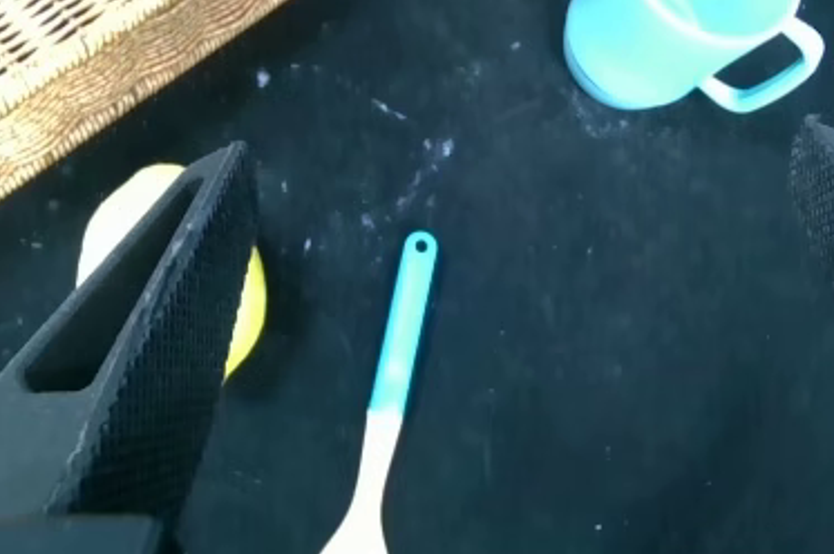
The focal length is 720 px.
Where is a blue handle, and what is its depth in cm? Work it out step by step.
Location: (421, 249)
Endpoints: (386, 408), (424, 234)
Size in pixels = √((424 − 386)² + (408 − 234)²) = 178 px
Actual size ≈ 7.4 cm
Distance = focal length × actual size ÷ size in pixels = 720 × 7.4 ÷ 178 = 29.9 cm
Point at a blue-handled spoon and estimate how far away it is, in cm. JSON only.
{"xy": [356, 539], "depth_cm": 28.8}
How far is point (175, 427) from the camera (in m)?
0.088
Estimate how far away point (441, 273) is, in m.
0.328
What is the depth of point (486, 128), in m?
0.352
